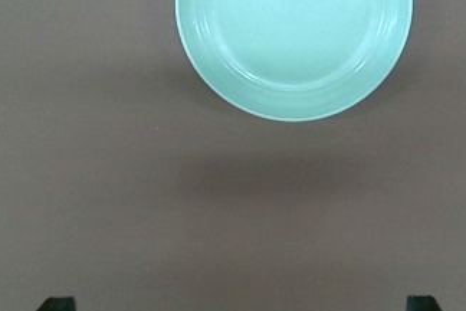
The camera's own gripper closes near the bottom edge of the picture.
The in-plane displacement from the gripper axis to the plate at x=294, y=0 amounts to 24 mm to the right and 117 mm up.
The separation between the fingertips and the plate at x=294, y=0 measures 353 mm.
